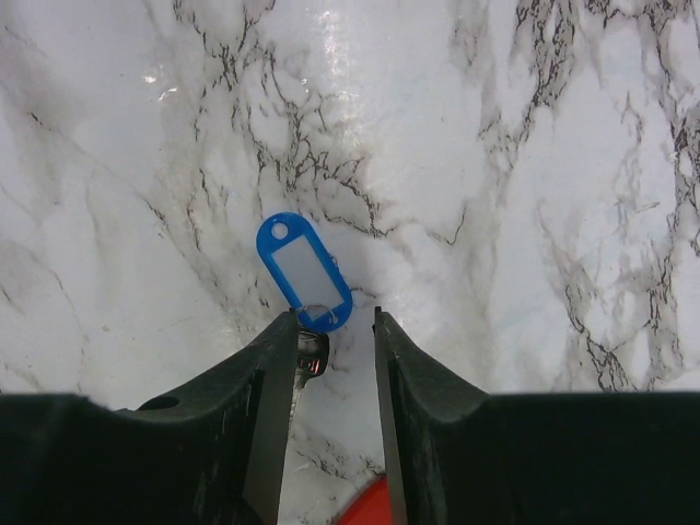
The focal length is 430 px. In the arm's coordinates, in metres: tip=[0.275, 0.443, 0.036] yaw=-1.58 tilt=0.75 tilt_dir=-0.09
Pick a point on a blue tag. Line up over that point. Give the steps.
Blue tag: at (302, 267)
Spot straight below the gripper: (333, 310)
Error right in the picture ≈ -0.011 m
Error up in the picture ≈ 0.017 m
Picture right, in the arm's axes = (cos(yaw), sin(yaw)) = (cos(-1.58), sin(-1.58)) = (-0.009, -1.000)
Picture up, in the arm's axes = (-sin(yaw), cos(yaw)) = (1.000, -0.009)
Move = error right · picture right + error up · picture up = -0.011 · (-0.009, -1.000) + 0.017 · (1.000, -0.009) = (0.017, 0.011) m
New position = tip + move = (0.275, 0.443) + (0.017, 0.011) = (0.292, 0.454) m
Distance to move = √(0.017² + 0.011²) = 0.02025 m
Lined up before moving (within 0.02 m)? 0.02025 ≥ 0.02, so no
